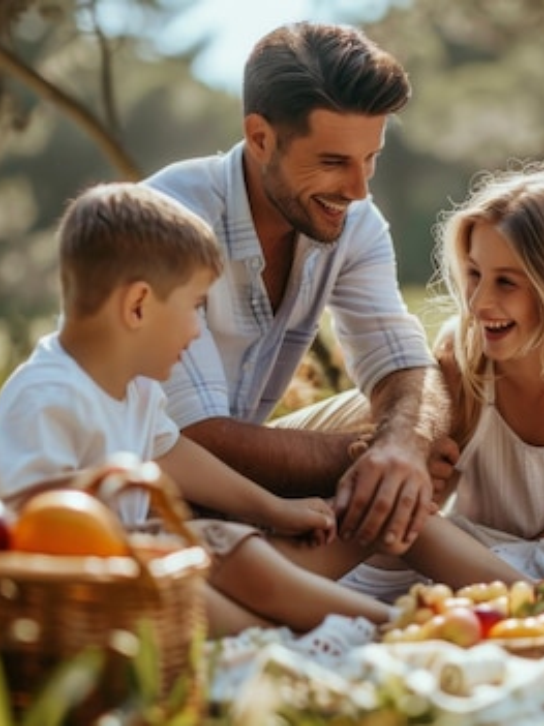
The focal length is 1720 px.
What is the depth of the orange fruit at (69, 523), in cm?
297.9
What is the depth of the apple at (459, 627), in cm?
364.1
